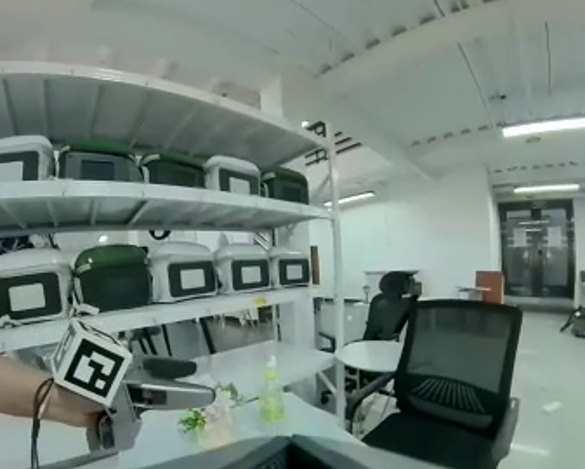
The depth of the spot at x=532, y=271 minus the depth of the spot at x=124, y=85 comes out to 3.5 m.
Of the spot at x=455, y=164 and the spot at x=106, y=410, the one in front from the camera's view is the spot at x=106, y=410.
The distance between the lens and the spot at x=532, y=278 is 4.3 m.
